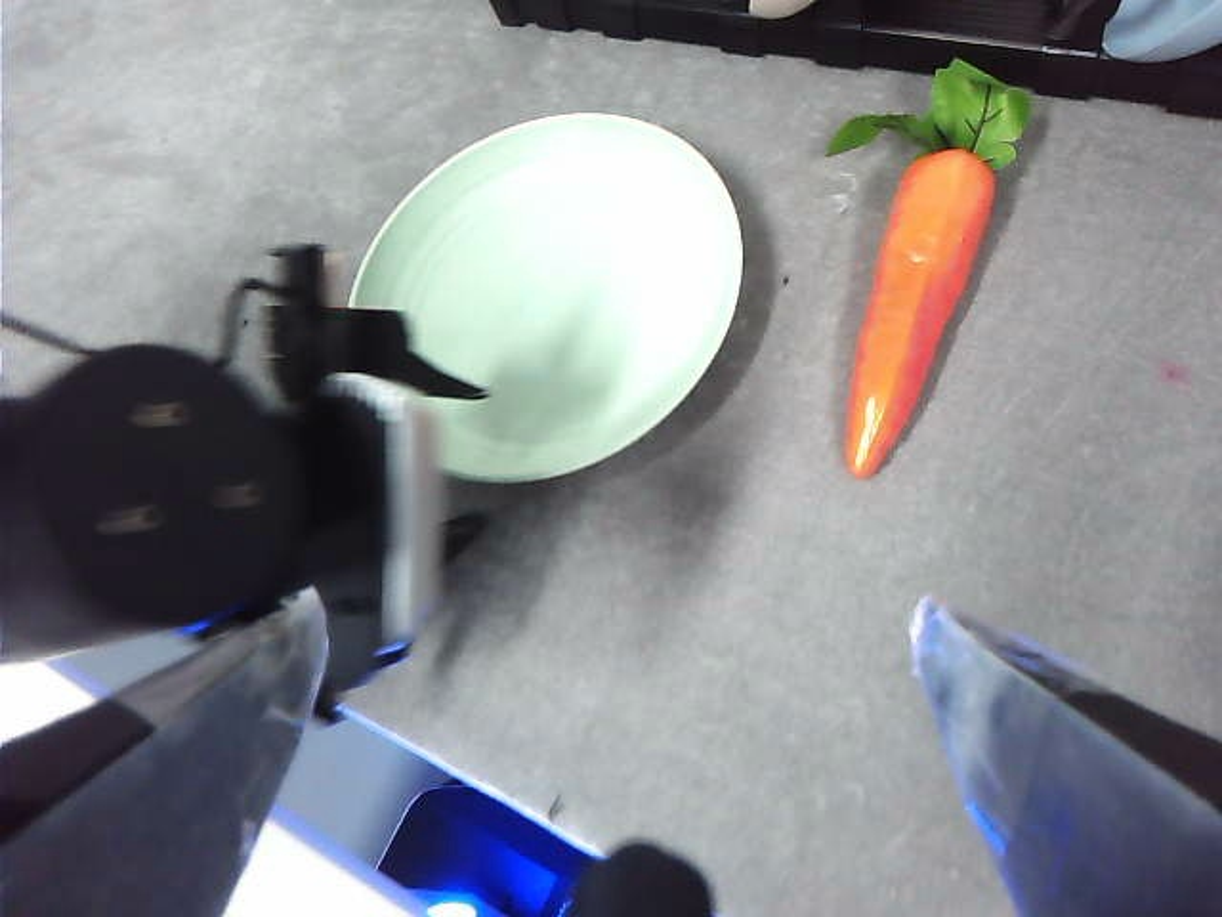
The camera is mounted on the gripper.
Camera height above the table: 0.343 metres
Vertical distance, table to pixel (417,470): 0.154 metres
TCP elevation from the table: 0.215 metres
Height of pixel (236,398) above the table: 0.192 metres
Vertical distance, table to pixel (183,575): 0.192 metres
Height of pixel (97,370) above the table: 0.218 metres
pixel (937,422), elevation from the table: 0.000 metres
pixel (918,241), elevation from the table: 0.034 metres
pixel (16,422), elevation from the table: 0.226 metres
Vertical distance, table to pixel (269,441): 0.182 metres
